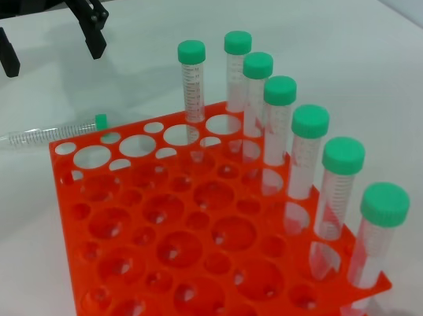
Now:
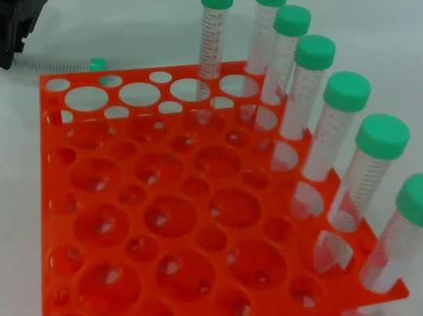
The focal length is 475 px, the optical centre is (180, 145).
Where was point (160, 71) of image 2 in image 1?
[152, 122]
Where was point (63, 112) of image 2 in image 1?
[73, 172]
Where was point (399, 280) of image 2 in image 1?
[381, 274]
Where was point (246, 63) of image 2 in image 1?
[226, 103]
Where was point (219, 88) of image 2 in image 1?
[206, 129]
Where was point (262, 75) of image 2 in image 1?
[242, 113]
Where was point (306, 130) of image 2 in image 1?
[286, 155]
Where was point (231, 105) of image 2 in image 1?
[219, 143]
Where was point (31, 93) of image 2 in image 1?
[40, 157]
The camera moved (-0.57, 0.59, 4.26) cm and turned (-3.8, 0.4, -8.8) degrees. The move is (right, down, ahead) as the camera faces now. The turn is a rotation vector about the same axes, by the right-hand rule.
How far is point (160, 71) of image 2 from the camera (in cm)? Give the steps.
Match in image 1: (152, 122)
Lens distortion: small
With the camera's turn undone = (152, 122) rotated by (3.8, -0.4, 8.8) degrees = (155, 86)
Shift in y = 86 - 71 = 15 px
Pixels from centre = 86 - 145 = -59 px
Depth = (focal length · move down - pixels from centre · move ahead) / shift = (475 · 0.59 - (-59) · 4.26) / 15 = (280.25 - (-251.34)) / 15 = 531.59 / 15 = 35.4 cm
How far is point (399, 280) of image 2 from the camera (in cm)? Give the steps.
Match in image 1: (381, 274)
Lens distortion: small
With the camera's turn undone = (381, 274) rotated by (3.8, -0.4, 8.8) degrees = (354, 269)
Shift in x = 354 - 399 = -45 px
Pixels from centre = 354 - 180 = 174 px
Depth = (focal length · move right - pixels from centre · move ahead) / shift = (475 · (-0.57) - 174 · 4.26) / (-45) = (-270.75 - 741.24) / (-45) = -1011.99 / (-45) = 22.5 cm
